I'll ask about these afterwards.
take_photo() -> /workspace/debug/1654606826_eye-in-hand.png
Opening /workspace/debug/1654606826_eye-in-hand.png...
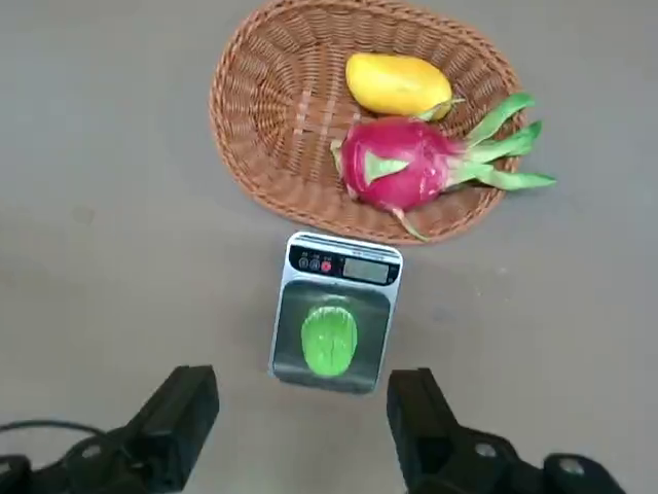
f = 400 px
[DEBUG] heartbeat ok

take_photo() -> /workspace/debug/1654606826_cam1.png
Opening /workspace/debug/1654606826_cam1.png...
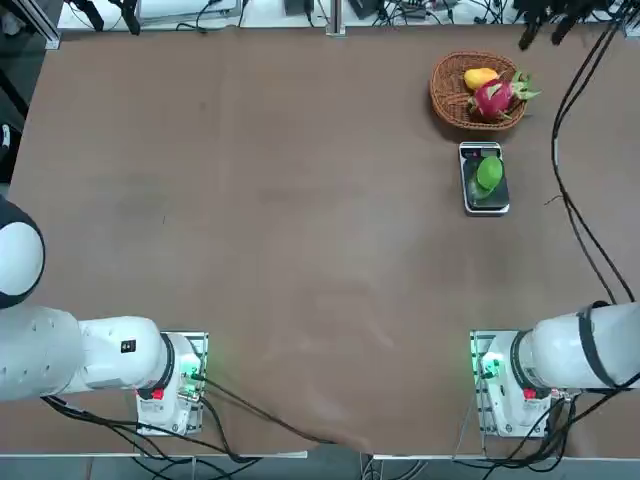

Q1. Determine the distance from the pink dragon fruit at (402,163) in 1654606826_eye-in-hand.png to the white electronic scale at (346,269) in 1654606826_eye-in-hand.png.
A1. Approximately 17.6 cm.

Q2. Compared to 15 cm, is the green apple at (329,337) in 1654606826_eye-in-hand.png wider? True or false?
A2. False.

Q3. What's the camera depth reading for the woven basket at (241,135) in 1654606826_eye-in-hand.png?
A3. Approximately 46.9 cm.

